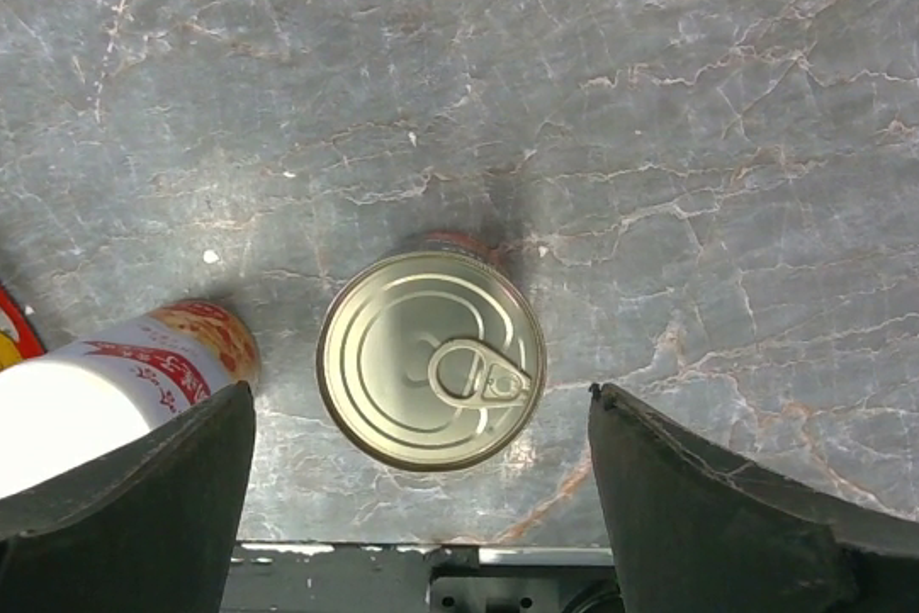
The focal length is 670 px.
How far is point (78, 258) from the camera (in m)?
0.321
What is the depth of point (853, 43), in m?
0.285
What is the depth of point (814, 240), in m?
0.304
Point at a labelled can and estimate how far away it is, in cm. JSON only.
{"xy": [430, 365], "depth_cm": 21.5}
